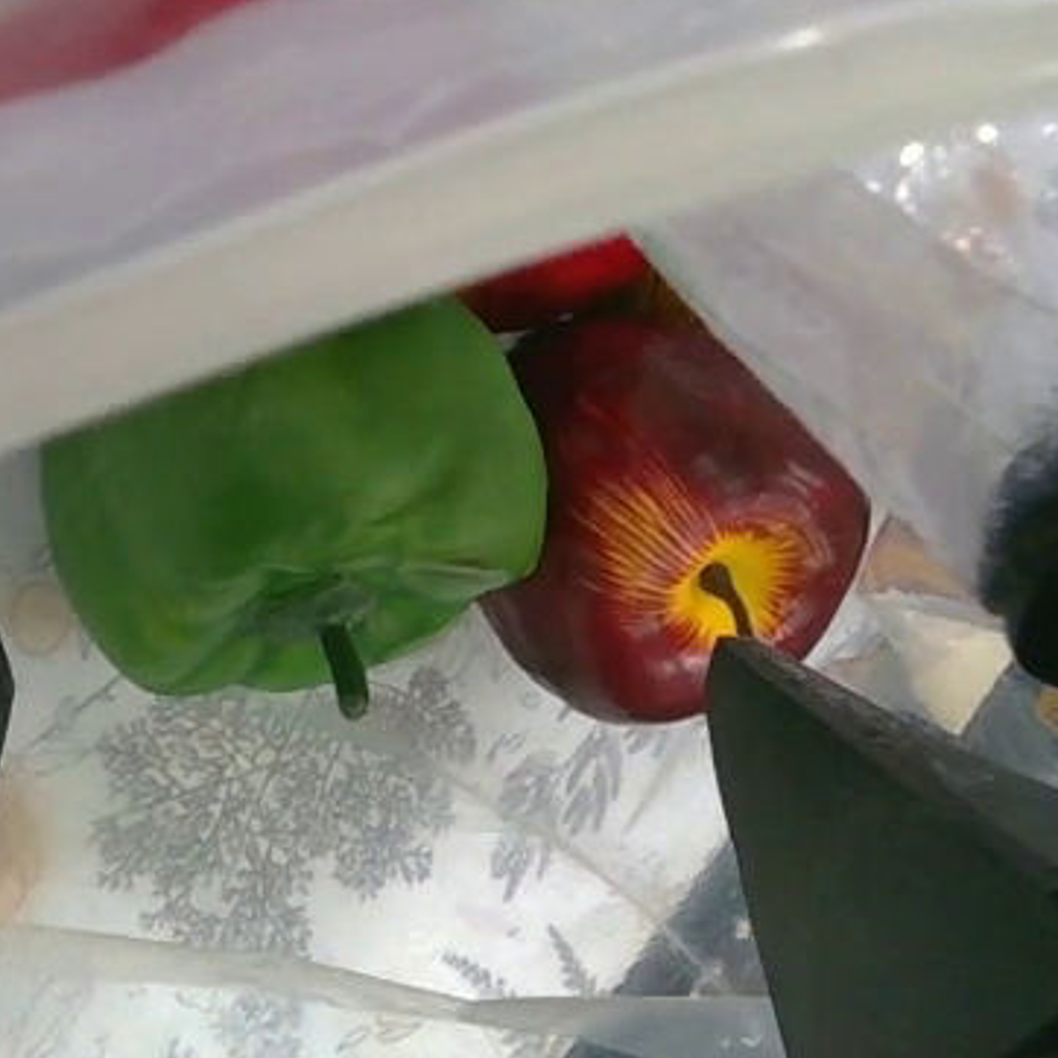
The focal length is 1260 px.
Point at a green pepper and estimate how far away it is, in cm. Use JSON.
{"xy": [287, 512], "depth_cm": 17.4}
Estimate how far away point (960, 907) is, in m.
0.086
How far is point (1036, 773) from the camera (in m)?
0.360
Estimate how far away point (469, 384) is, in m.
0.187
